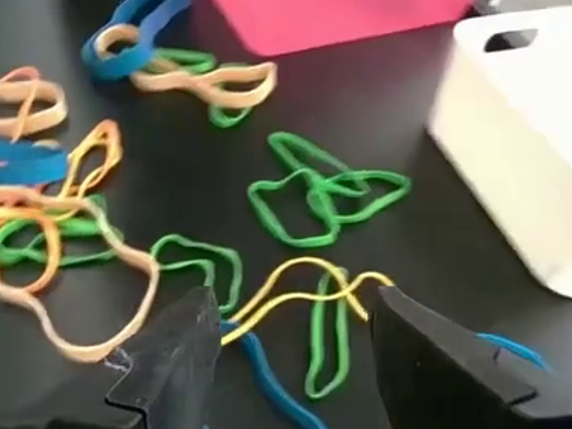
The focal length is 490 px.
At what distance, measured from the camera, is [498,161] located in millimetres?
334

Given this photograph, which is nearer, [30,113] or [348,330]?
[348,330]

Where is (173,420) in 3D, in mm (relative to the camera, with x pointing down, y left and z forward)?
(29, 16, 68)

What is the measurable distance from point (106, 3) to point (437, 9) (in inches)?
12.27

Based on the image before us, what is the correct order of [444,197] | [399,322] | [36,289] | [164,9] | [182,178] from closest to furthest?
[399,322], [36,289], [182,178], [444,197], [164,9]

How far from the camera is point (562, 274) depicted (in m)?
0.307

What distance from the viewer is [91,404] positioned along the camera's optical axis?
0.057m

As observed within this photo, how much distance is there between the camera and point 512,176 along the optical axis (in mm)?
325

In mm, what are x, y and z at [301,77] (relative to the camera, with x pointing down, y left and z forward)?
(-116, -13, 421)

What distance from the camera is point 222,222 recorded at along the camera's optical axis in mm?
319

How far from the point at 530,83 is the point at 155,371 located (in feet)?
1.315

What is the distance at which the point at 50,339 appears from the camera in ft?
0.834

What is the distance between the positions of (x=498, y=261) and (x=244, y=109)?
0.212 meters

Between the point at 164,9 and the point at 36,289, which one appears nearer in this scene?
the point at 36,289

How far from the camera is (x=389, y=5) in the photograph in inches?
17.34

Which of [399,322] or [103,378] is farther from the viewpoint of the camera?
[399,322]

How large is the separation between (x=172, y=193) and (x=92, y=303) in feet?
0.301

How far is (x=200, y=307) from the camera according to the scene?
0.294 ft

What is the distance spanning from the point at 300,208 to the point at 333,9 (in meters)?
0.187

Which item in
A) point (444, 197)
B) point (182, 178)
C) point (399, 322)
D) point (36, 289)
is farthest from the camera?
point (444, 197)

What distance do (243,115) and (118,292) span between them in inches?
6.67

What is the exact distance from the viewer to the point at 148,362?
6.8 centimetres

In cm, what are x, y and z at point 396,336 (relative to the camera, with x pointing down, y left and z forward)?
(2.2, -2.0, 8.9)
